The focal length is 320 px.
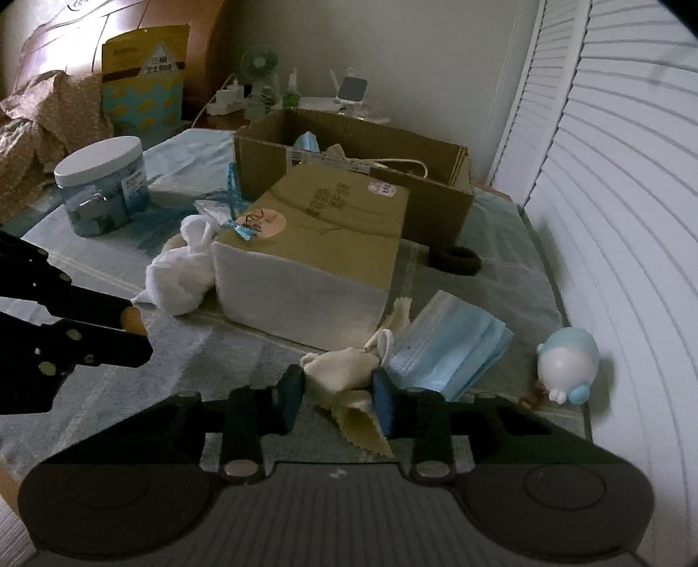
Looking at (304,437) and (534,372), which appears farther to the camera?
(534,372)

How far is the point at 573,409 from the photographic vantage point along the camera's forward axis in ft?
0.577

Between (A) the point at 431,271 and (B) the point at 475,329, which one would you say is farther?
(A) the point at 431,271

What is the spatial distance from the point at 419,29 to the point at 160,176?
0.823m

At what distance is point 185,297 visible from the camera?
0.616 ft

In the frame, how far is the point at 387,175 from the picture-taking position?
0.827 ft

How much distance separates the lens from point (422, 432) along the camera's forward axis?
0.072 meters

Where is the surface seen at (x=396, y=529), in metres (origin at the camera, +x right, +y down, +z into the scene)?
(0.009, 0.035, 0.039)

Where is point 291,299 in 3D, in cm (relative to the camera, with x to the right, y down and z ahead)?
(-2.5, 0.1, 16.9)

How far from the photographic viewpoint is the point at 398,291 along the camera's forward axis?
235 millimetres

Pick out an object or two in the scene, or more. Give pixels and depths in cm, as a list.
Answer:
- pale blue-grey bedcover (501, 270): 27.1 cm
- open cardboard box (435, 184): 24.6 cm
- cream cloth (338, 371): 14.8 cm
- blue masks (449, 343): 17.3 cm

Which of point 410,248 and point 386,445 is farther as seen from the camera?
point 410,248

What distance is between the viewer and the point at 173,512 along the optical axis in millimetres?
40

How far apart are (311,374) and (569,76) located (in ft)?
1.662

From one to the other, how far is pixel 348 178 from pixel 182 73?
83.2cm

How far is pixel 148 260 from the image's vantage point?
23.0 cm

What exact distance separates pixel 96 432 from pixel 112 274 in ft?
0.444

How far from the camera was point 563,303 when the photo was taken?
10.86 inches
